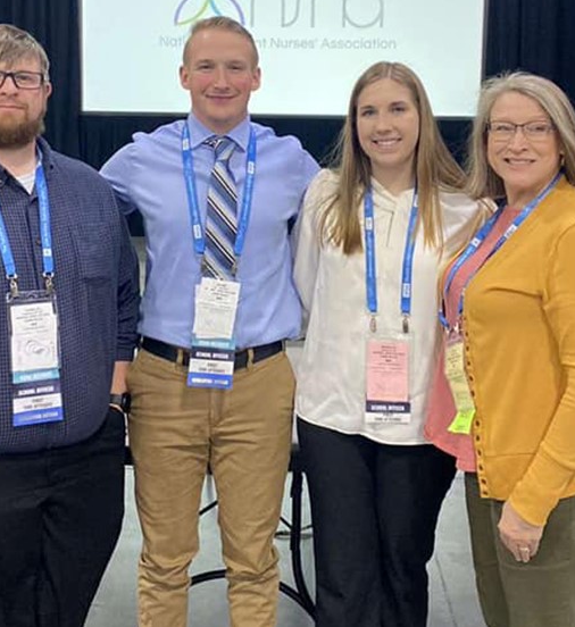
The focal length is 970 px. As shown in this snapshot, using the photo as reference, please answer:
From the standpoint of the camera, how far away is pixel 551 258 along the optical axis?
1.42 m

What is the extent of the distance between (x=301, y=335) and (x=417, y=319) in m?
0.44

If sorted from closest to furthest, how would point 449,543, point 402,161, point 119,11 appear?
point 402,161
point 449,543
point 119,11

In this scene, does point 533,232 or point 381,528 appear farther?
point 381,528

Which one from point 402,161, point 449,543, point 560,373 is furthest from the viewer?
point 449,543

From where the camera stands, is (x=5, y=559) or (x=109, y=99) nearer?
(x=5, y=559)

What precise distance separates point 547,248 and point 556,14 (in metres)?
9.06

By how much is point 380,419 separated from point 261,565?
0.44 m

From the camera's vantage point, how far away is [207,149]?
183 centimetres

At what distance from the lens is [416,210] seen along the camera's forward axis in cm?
171

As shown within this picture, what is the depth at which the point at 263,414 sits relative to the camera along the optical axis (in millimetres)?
1842

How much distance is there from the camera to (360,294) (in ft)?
5.63

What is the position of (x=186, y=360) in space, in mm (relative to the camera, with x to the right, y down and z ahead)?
(-189, 88, 1813)

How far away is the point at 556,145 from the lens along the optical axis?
1506 mm

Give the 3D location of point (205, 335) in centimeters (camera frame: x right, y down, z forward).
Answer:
(-15, 4, 178)

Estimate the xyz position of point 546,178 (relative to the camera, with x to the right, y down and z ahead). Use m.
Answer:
(0.40, -0.21, 1.51)

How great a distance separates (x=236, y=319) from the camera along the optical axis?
180 cm

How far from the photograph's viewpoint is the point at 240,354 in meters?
1.82

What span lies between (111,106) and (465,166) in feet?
24.3

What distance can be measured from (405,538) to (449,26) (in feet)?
24.6

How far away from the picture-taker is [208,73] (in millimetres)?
1784

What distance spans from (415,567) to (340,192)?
0.70 m

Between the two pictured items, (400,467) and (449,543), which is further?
(449,543)
